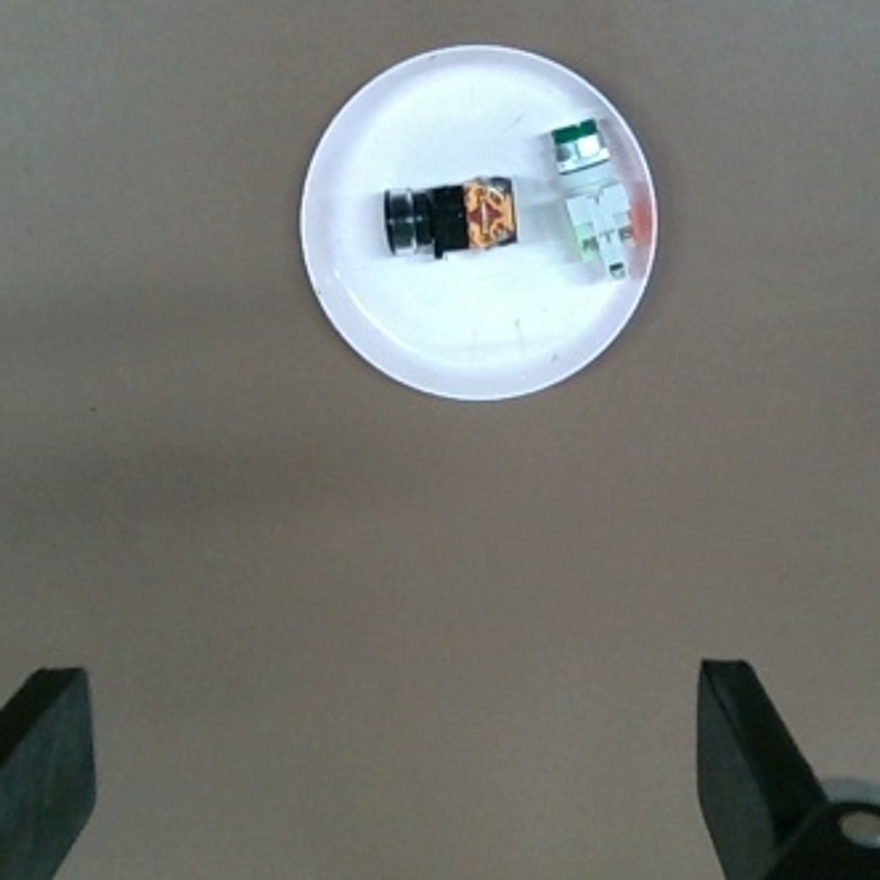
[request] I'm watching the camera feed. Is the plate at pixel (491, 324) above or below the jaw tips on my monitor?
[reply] above
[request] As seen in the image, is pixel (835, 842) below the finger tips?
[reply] yes
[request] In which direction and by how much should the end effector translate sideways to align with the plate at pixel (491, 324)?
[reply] right: 2.3 cm
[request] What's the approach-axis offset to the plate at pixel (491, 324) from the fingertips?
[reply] 39.4 cm
